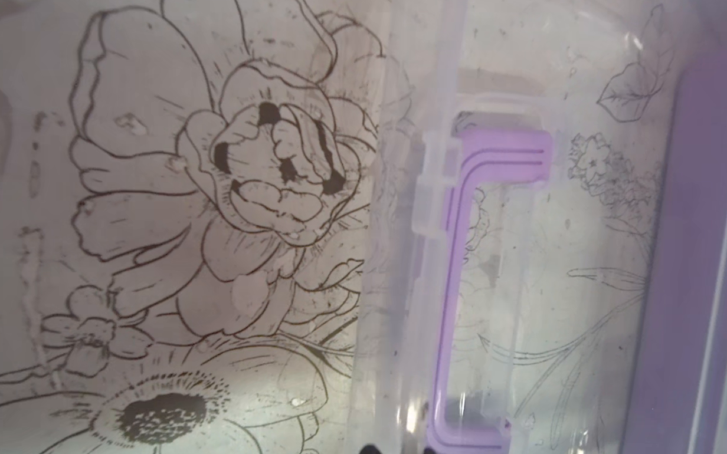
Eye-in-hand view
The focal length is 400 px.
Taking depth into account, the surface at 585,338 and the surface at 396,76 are 137 millimetres apart.
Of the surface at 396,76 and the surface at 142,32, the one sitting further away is the surface at 396,76.
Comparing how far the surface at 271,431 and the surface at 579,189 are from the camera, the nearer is the surface at 271,431.
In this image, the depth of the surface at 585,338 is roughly 172 millimetres.
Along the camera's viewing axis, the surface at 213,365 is 129 millimetres out.
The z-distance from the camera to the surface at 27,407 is 114 millimetres.
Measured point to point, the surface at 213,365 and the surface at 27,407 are 46 millimetres apart.
